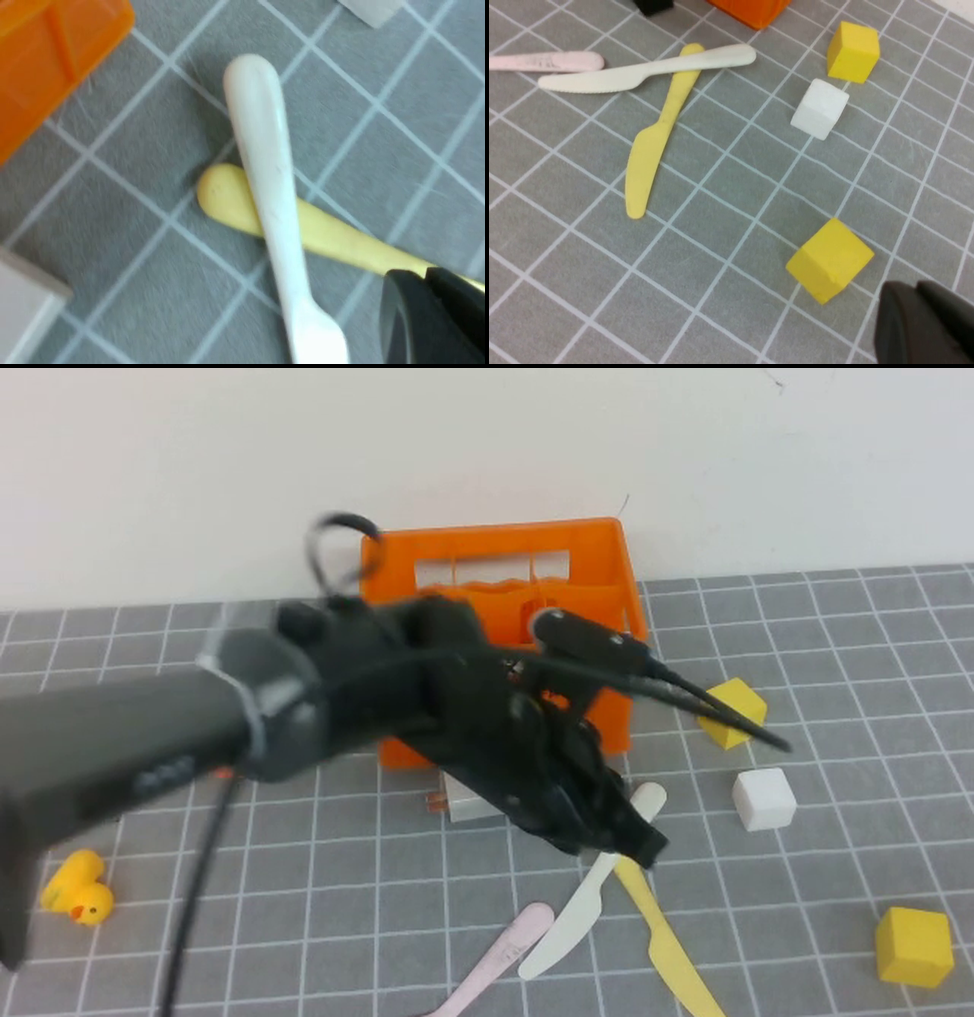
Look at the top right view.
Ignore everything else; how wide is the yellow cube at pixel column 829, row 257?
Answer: about 48 millimetres
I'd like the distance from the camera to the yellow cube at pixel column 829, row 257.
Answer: about 281 millimetres
